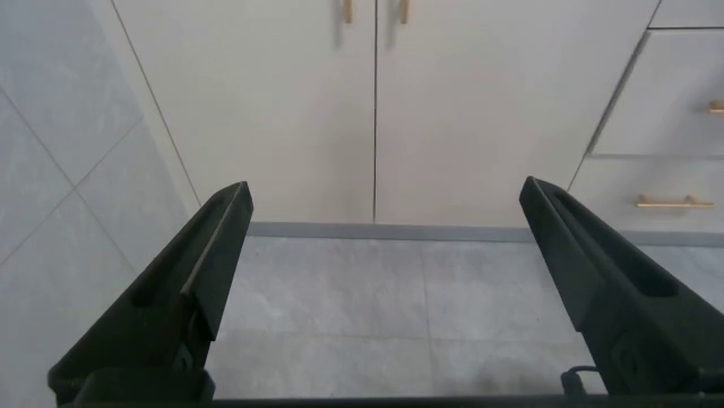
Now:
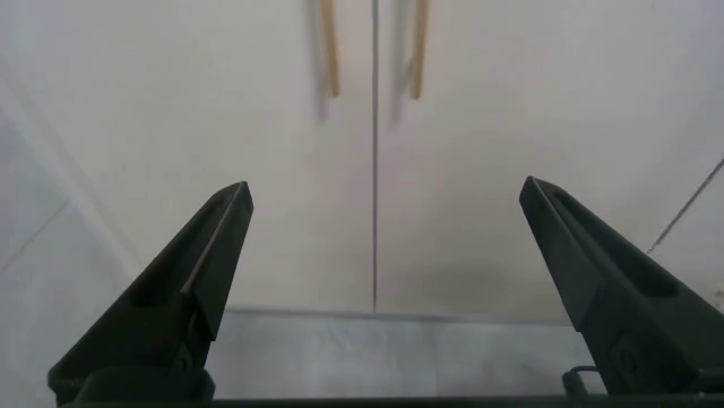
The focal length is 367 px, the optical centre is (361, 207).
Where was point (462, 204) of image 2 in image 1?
[438, 112]
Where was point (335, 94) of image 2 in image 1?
[348, 20]
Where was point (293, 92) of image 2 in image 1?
[321, 20]
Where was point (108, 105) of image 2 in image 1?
[189, 32]
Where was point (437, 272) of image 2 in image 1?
[422, 178]
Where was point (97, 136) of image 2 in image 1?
[177, 57]
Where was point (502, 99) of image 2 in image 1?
[461, 25]
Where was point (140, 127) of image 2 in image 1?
[210, 49]
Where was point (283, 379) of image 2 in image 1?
[299, 280]
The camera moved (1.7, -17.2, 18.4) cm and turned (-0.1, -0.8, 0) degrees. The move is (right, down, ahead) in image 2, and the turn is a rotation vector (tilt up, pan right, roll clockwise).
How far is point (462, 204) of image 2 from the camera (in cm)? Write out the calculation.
Same point in image 1: (438, 112)
Lens distortion: small
With the camera's turn undone = (438, 112) rotated by (0.1, 0.8, 0) degrees = (443, 111)
Shift in y = 111 - 204 = -93 px
Pixels from centre = 111 - 207 = -96 px
Depth = (focal length * move down - pixels from centre * move ahead) / shift = (367 * (-17.2) - (-96) * 18.4) / (-93) = (-6312.4 - (-1766.4)) / (-93) = -4546 / (-93) = 48.9 cm
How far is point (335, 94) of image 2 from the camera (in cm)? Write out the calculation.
Same point in image 1: (348, 20)
Lens distortion: small
With the camera's turn undone = (348, 20) rotated by (0.1, 0.8, 0) degrees = (353, 19)
Shift in y = 19 - 94 = -75 px
Pixels from centre = 19 - 207 = -188 px
Depth = (focal length * move down - pixels from centre * move ahead) / shift = (367 * (-17.2) - (-188) * 18.4) / (-75) = (-6312.4 - (-3459.2)) / (-75) = -2853.2 / (-75) = 38.0 cm
